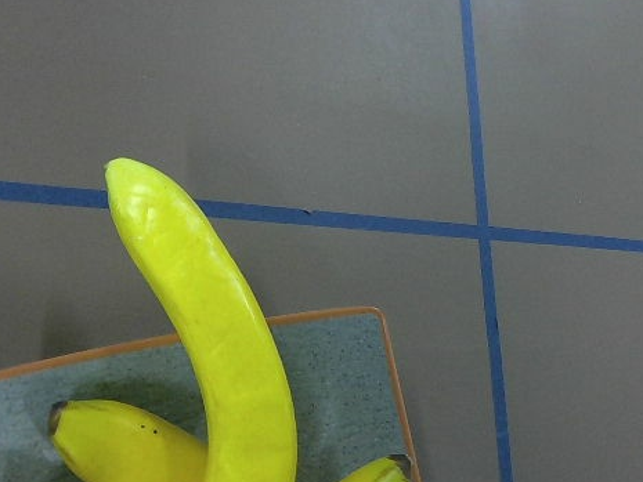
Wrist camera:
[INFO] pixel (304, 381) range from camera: 0.324 metres
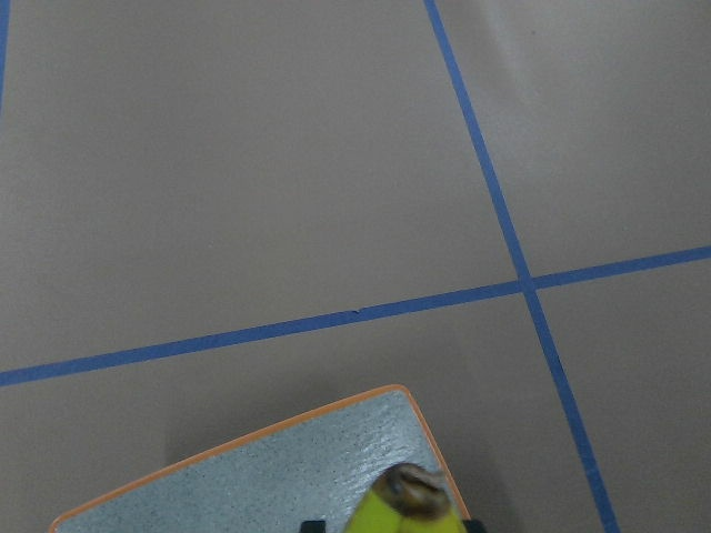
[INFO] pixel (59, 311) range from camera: 0.373 metres
